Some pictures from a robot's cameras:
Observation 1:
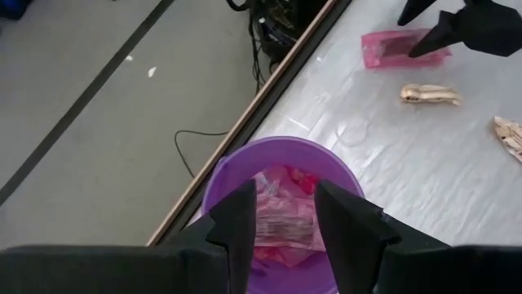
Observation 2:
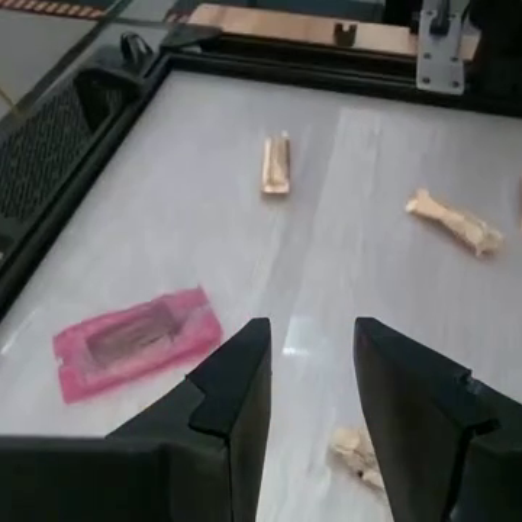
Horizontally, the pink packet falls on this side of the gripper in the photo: left
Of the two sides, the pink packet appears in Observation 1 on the right.
